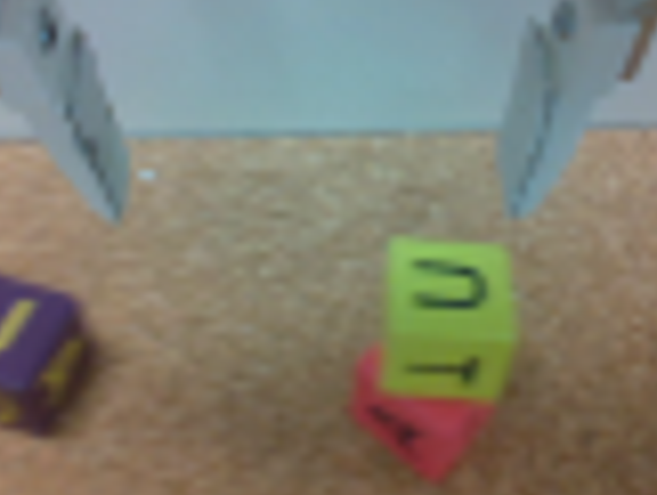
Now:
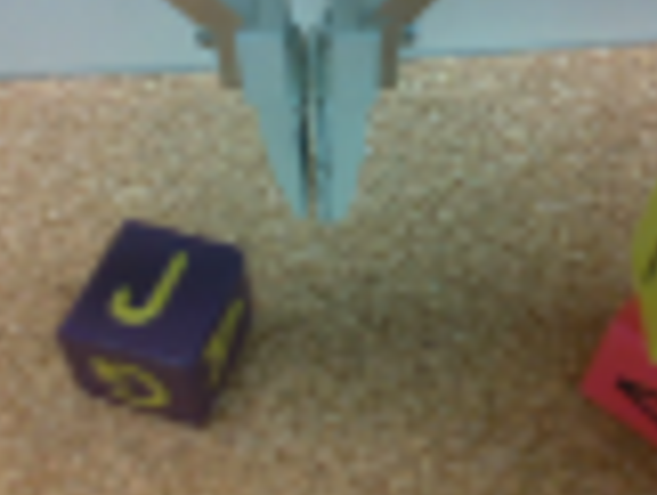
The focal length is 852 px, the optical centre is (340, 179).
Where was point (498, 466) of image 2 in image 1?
[278, 472]
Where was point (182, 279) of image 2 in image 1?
[27, 321]
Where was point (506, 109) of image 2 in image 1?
[332, 179]
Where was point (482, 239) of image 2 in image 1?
[295, 288]
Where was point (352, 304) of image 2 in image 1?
[182, 340]
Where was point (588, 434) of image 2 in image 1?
[352, 447]
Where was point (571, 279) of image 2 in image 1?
[361, 324]
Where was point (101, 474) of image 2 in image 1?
out of view
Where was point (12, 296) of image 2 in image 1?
out of view
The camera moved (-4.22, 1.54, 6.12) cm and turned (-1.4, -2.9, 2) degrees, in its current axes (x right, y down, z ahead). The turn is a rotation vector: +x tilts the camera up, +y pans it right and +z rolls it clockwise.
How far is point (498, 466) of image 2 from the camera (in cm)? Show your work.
Match in image 1: (278, 472)
Lens distortion: small
With the camera's turn undone = (278, 472) rotated by (1.4, 2.9, -2) degrees = (331, 450)
Parallax in x = 331 - 498 = -167 px
Pixels from centre = 331 - 340 = -9 px
Depth = (focal length * move right - pixels from centre * move ahead) / parallax = (852 * (-4.22) - (-9) * 6.12) / (-167) = (-3595.44 - (-55.08)) / (-167) = -3540.36 / (-167) = 21.2 cm
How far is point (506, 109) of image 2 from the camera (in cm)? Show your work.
Match in image 1: (332, 179)
Lens distortion: small
With the camera's turn undone = (332, 179) rotated by (1.4, 2.9, -2) degrees = (375, 158)
Parallax in x = 375 - 506 = -131 px
Pixels from centre = 375 - 340 = 35 px
Depth = (focal length * move right - pixels from centre * move ahead) / parallax = (852 * (-4.22) - 35 * 6.12) / (-131) = (-3595.44 - 214.2) / (-131) = -3809.64 / (-131) = 29.1 cm
